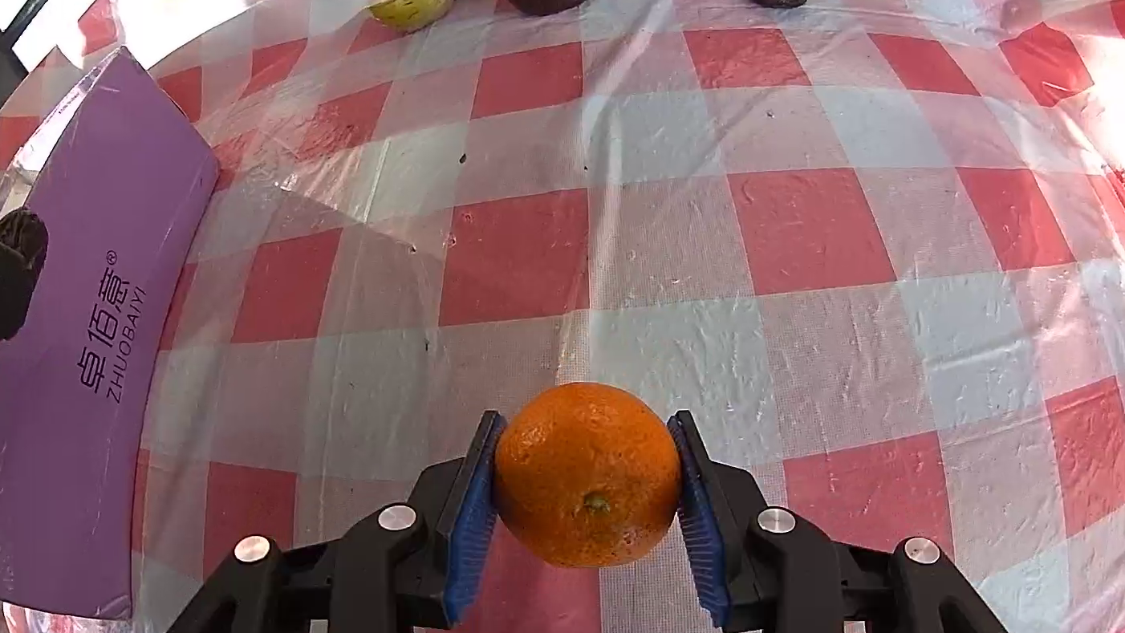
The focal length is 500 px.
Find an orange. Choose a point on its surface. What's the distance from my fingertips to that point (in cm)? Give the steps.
Where the fingertips would meet: pixel (590, 442), depth ≈ 12.9 cm
Orange: pixel (586, 461), depth ≈ 9.2 cm
Forward = object depth − fingertip depth = 9.2 − 12.9 = -3.7 cm
Right of the fingertips ≈ -0.1 cm
Down from the fingertips ≈ -0.7 cm
Straight-line distance = √(forward² + right² + down²) = √((-3.7)² + (-0.1)² + (-0.7)²) = 3.8 cm
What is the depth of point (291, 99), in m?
0.281
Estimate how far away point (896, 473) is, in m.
0.127
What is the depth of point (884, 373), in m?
0.142
